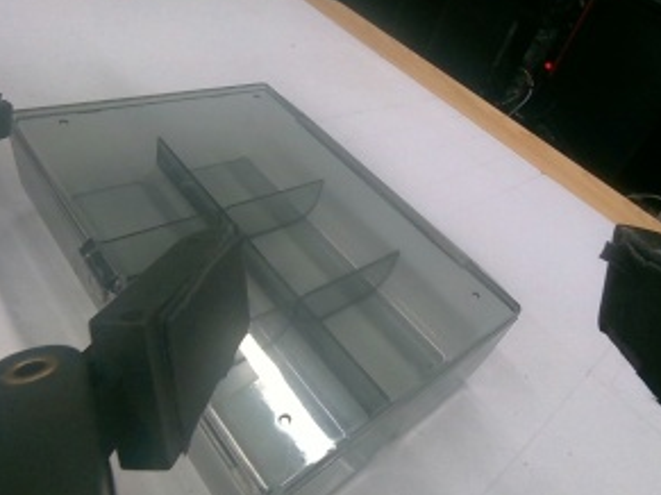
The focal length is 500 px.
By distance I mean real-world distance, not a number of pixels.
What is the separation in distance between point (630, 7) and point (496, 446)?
100.8 centimetres

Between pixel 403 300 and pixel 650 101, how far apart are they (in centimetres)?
151.2

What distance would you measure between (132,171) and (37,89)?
0.102 metres

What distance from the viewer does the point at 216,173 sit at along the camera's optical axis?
0.285 m

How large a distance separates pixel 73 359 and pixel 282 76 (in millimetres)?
361

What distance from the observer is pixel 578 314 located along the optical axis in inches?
10.47

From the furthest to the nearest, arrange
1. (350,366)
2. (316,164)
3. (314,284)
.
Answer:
(316,164), (314,284), (350,366)

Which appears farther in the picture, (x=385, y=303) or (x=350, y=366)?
(x=385, y=303)

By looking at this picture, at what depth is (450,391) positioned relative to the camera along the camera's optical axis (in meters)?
0.205

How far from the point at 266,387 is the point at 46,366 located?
136 mm

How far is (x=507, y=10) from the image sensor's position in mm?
1359

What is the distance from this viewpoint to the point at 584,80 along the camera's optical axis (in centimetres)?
165.5

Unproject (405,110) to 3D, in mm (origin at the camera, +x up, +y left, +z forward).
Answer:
(114, -63, 404)

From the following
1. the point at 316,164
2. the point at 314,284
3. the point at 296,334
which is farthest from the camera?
the point at 316,164

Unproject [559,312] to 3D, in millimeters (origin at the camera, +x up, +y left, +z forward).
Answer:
(-37, -129, 265)

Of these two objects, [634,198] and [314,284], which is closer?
[314,284]

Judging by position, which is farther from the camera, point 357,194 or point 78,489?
point 357,194

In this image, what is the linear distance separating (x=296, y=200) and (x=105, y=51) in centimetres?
20.9

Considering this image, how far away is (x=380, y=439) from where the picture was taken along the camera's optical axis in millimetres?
170

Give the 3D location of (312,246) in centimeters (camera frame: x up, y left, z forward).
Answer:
(0.1, 0.9, 25.7)

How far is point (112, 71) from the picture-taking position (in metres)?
0.343

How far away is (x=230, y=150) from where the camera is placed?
29.1cm

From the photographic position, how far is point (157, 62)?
0.366 metres
